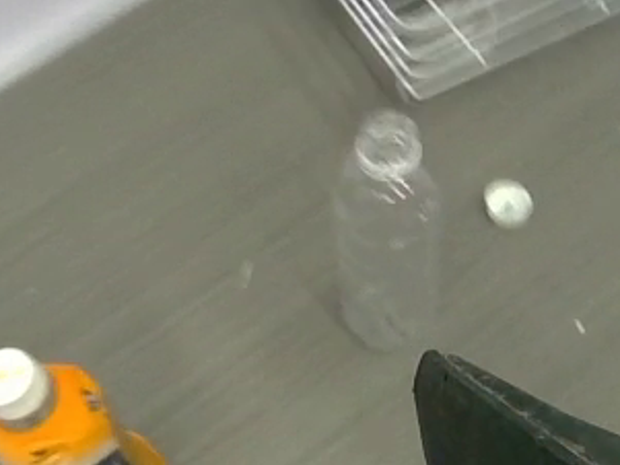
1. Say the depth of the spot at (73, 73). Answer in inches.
29.9 in
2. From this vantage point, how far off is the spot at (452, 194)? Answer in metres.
0.643 m
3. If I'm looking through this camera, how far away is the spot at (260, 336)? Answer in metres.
0.595 m
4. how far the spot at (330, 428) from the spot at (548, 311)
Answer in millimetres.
173 mm
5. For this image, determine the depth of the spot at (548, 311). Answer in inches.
23.1 in
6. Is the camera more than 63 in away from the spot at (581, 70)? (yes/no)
No
